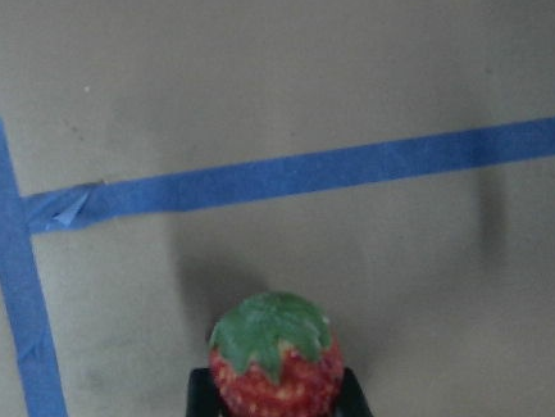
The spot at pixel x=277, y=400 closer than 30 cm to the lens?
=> Yes.
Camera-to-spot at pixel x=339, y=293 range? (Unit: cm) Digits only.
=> 16.3
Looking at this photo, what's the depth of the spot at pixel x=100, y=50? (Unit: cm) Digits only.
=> 13.6
